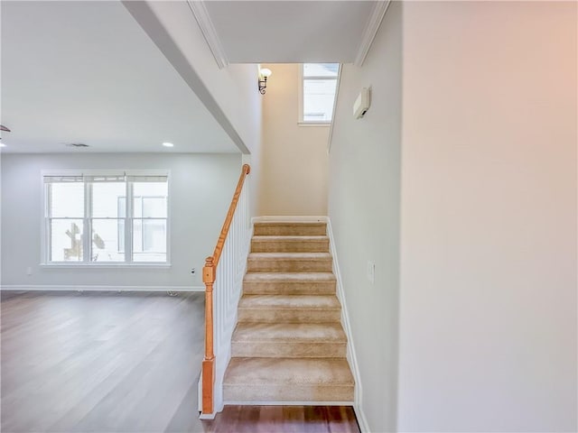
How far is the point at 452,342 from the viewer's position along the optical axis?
4.07ft

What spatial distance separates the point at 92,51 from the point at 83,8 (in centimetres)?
42

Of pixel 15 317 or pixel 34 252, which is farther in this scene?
pixel 34 252

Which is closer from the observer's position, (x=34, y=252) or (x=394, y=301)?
(x=394, y=301)

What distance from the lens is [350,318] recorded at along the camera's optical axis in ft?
7.27

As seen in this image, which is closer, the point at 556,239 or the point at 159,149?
the point at 556,239

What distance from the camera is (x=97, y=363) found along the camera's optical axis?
2545 mm

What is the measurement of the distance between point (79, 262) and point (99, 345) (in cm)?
280

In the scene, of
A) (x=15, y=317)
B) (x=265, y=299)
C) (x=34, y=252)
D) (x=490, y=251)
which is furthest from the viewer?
(x=34, y=252)

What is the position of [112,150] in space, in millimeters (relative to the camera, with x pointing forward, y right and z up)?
(4664, -3033, 1140)

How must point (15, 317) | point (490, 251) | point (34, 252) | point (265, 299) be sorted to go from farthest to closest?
1. point (34, 252)
2. point (15, 317)
3. point (265, 299)
4. point (490, 251)

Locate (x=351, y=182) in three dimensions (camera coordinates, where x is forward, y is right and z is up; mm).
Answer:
(2275, 526, 284)

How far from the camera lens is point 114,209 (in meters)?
4.96

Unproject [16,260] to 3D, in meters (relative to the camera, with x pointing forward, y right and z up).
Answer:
(4.93, -4.94, -0.79)

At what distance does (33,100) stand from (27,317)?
2.91 meters

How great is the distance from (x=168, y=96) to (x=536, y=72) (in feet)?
8.26

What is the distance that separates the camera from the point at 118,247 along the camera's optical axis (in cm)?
496

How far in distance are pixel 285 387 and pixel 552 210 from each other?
1921 millimetres

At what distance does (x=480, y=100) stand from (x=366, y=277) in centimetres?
115

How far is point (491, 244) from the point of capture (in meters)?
1.23

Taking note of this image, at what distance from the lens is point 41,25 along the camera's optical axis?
149 centimetres

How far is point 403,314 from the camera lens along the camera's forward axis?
4.07ft

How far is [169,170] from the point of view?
191 inches
